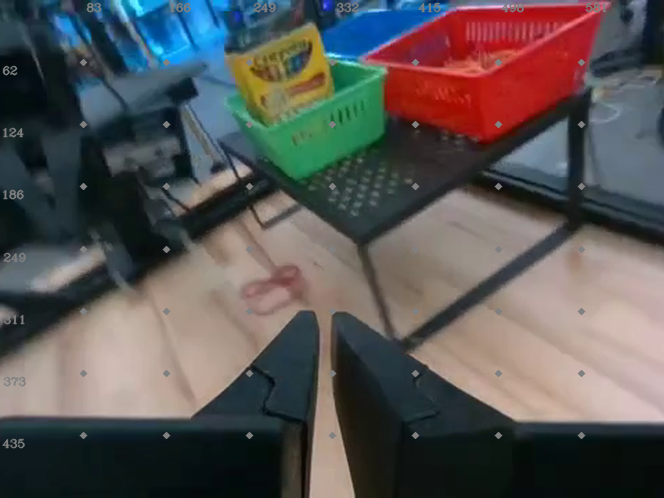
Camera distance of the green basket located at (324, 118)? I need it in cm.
35.5 cm
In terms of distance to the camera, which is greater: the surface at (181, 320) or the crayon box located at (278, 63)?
The surface at (181, 320)
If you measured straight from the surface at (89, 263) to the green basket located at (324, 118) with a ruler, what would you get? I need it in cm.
52.9 cm
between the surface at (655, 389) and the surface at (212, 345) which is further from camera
The surface at (212, 345)
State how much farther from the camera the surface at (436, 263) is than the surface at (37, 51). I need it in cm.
22.7 cm
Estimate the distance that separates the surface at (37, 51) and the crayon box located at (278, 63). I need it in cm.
20.4 cm
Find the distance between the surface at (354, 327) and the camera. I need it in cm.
9.4 cm
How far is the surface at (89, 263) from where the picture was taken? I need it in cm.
69.2 cm
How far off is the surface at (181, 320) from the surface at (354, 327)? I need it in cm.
45.8 cm
